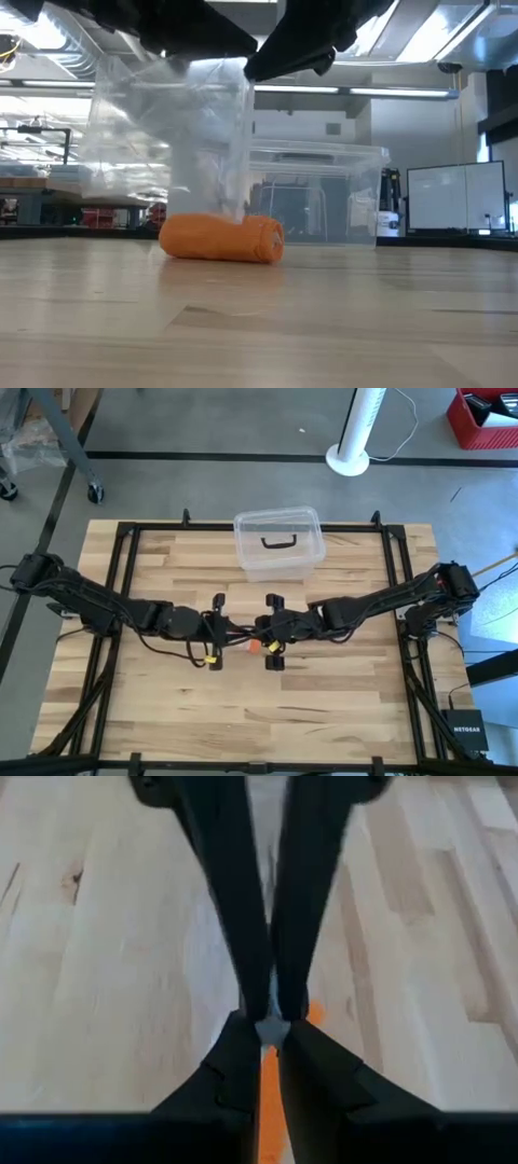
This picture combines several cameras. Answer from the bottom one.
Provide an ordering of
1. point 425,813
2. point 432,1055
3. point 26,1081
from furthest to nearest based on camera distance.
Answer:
1. point 425,813
2. point 432,1055
3. point 26,1081

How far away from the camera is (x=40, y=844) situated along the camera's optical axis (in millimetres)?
328

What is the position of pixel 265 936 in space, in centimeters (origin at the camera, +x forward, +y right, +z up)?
(8.6, 0.1, 0.7)

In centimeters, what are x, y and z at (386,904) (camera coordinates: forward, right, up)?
(35.9, 11.1, 5.8)

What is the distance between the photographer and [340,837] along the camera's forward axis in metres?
0.079

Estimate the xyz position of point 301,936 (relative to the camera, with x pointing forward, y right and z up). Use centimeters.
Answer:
(8.4, 0.9, 0.7)

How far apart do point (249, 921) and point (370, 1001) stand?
0.242 metres

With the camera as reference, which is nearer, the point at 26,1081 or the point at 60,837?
the point at 26,1081

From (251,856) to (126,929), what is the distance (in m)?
0.244

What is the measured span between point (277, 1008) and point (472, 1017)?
0.274 meters

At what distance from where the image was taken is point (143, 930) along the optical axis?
306 mm

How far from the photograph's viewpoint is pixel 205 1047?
10.63 inches

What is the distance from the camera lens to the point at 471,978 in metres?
0.335

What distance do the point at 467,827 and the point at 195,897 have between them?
0.980ft

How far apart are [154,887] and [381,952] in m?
0.193

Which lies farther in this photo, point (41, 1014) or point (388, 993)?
point (388, 993)

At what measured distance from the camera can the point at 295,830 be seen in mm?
77

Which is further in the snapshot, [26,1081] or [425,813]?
[425,813]

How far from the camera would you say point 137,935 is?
0.302m

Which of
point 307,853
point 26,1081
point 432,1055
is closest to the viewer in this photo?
point 307,853

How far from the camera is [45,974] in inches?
10.80

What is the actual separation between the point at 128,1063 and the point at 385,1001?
0.628 ft

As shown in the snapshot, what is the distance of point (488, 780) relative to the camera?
18.71 inches
